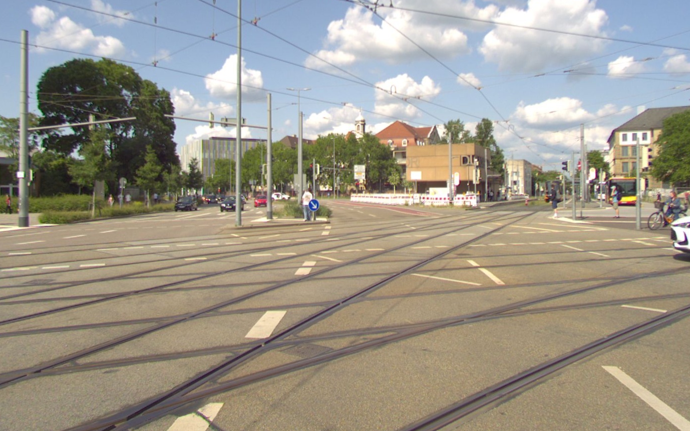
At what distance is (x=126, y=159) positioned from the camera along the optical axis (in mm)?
62699

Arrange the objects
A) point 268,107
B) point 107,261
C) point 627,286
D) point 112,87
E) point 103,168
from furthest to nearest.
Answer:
point 112,87 → point 103,168 → point 268,107 → point 107,261 → point 627,286

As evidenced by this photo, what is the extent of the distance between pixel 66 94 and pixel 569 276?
237 ft

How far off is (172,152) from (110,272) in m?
61.6

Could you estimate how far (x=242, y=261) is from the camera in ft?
38.5

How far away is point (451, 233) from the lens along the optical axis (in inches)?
823

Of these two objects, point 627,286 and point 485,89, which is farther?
point 485,89

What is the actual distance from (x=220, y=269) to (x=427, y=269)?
14.3 ft

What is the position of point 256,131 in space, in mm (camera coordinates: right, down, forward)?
(-5191, -4781, 28852)

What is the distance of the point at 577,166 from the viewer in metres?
29.4

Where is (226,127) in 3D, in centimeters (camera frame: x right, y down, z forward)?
(-693, -503, 2861)

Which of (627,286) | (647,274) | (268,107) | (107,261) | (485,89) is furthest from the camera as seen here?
(268,107)

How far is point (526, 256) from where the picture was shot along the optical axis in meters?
12.9

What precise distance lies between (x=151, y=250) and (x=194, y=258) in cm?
294

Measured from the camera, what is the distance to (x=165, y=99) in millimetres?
65856

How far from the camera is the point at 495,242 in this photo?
16584mm

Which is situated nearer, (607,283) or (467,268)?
(607,283)

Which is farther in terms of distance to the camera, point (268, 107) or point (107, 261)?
point (268, 107)

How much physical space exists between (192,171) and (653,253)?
6401cm

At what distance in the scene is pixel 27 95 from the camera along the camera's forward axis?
26.9m

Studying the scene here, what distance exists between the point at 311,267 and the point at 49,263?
20.6ft

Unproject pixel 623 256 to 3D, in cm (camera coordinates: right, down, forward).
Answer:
(690, 96, 1289)

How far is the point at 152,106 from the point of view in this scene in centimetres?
6417
